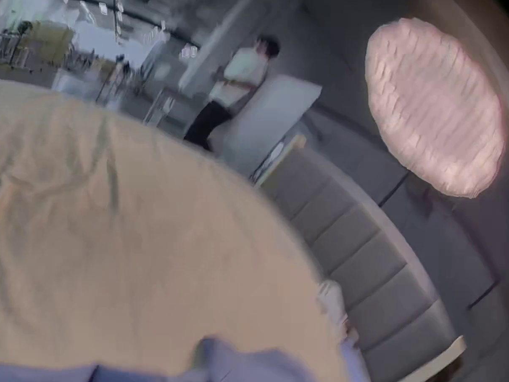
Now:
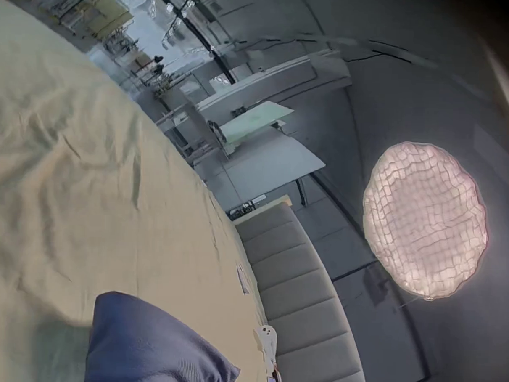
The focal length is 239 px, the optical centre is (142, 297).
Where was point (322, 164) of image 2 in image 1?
[319, 89]
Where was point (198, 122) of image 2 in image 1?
[186, 101]
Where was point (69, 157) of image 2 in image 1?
[20, 194]
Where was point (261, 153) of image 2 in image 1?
[258, 105]
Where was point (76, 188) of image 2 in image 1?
[33, 224]
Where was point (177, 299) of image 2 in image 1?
[196, 296]
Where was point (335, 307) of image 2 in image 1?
[388, 237]
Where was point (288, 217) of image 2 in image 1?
[307, 157]
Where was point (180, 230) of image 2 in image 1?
[186, 215]
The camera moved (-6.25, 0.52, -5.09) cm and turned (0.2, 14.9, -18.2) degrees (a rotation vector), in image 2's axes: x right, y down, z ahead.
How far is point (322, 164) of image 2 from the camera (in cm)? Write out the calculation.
Same point in image 1: (319, 89)
Lens distortion: too large to triangulate
Depth ≈ 204.8 cm
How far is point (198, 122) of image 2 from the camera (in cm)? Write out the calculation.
Same point in image 1: (186, 101)
Lens distortion: too large to triangulate
Depth ≈ 252.2 cm
